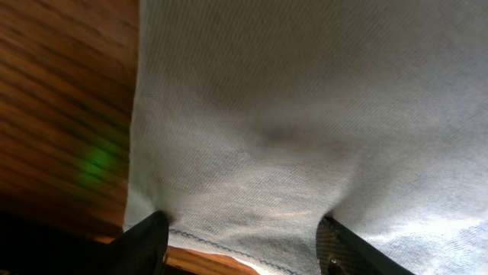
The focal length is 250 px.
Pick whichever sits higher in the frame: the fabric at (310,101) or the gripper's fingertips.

the fabric at (310,101)

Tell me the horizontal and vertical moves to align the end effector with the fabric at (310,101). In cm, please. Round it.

right: 2, up: 5

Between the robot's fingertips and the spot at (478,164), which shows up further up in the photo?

the spot at (478,164)

